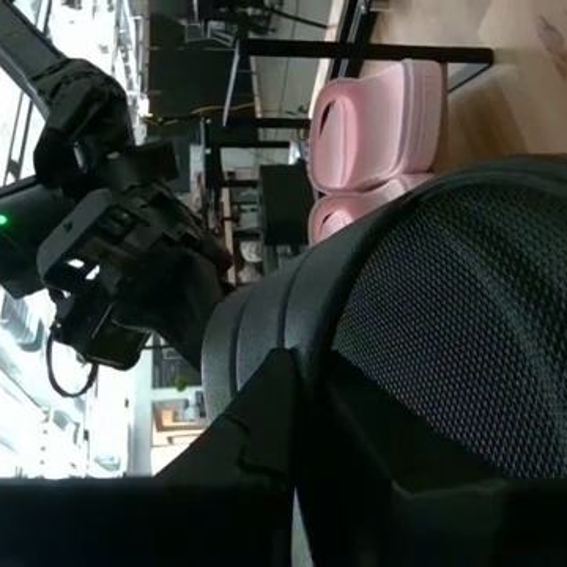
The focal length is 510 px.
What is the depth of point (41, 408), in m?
4.038
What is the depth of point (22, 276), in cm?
31.2
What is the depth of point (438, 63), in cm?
35.9
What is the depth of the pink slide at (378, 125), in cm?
40.5
